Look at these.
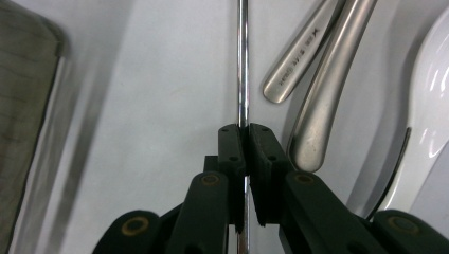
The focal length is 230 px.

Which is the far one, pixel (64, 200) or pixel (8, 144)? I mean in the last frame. pixel (64, 200)
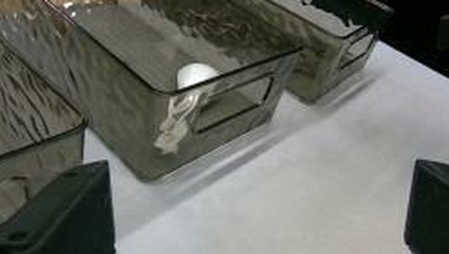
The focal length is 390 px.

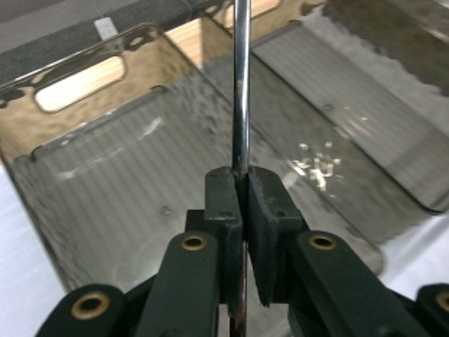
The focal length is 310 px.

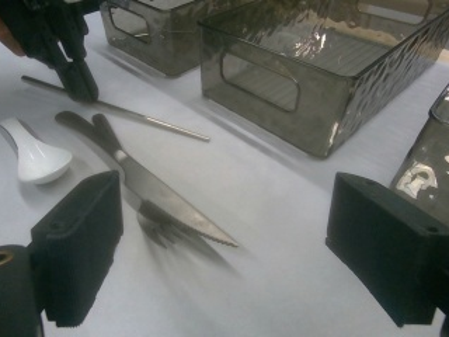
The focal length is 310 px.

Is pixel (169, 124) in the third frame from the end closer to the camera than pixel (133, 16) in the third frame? yep
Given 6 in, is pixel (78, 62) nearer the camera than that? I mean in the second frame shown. nope
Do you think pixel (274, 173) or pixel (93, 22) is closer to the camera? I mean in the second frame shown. pixel (274, 173)
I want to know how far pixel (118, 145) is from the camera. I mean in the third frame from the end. 11 in
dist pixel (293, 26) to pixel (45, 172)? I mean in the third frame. 13 in
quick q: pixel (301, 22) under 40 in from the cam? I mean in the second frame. yep
